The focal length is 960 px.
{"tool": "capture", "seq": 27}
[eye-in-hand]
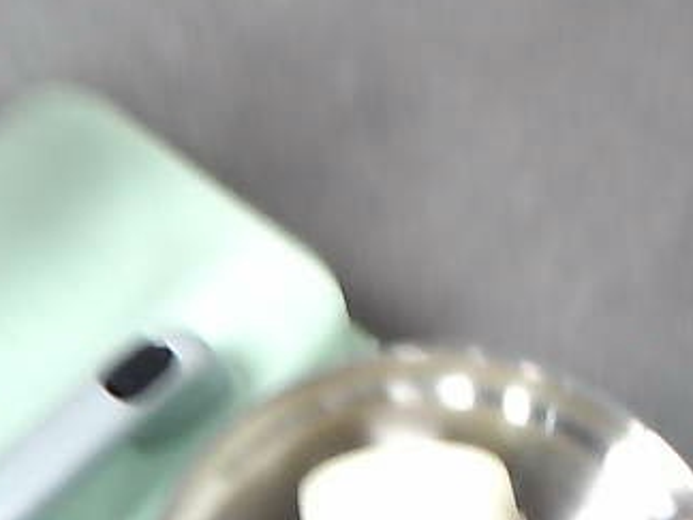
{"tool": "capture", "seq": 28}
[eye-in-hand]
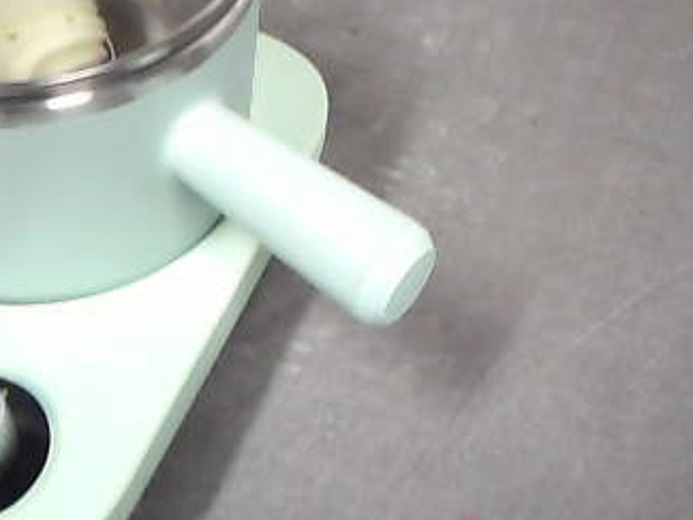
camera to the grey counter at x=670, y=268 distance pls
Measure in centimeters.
42.7
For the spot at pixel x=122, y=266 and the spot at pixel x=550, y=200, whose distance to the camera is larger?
spot at pixel x=550, y=200
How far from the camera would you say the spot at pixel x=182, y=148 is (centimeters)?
28.3
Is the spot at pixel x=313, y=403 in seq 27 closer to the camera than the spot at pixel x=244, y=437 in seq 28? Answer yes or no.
Yes.
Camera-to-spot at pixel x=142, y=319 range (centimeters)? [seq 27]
32.7
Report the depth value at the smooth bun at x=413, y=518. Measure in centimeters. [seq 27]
25.4
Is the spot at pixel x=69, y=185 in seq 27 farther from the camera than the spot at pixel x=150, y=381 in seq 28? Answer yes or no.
Yes.
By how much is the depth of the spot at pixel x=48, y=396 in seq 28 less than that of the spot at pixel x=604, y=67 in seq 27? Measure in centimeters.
24.9
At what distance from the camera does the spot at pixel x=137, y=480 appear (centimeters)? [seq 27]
29.5
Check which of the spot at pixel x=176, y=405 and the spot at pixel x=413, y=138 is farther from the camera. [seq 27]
spot at pixel x=413, y=138
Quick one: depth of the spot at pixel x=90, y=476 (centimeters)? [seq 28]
27.6
